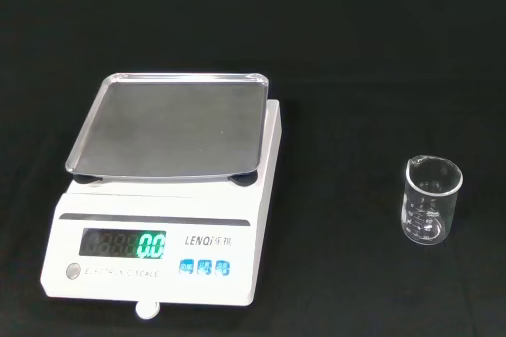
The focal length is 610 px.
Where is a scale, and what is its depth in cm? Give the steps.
Pixel: (170, 185)
Edges: (73, 175), (268, 208)
Apparent size = sqrt((268 - 73)^2 + (208 - 175)^2) = 198 px
Actual size ≈ 18.7 cm
Distance from the camera = focal length * actual size / apparent size = 610 * 18.7 / 198 = 57.6 cm
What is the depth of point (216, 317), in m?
0.55
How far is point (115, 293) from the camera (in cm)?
54.8
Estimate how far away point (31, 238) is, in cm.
61.6
